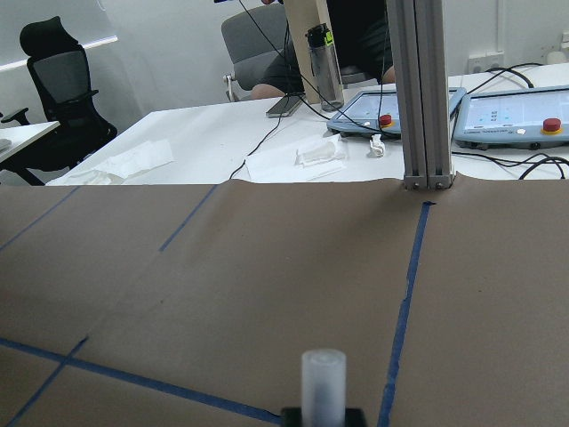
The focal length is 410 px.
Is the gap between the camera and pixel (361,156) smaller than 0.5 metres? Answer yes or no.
No.
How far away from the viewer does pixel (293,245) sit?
It's roughly 0.592 metres from the lens.
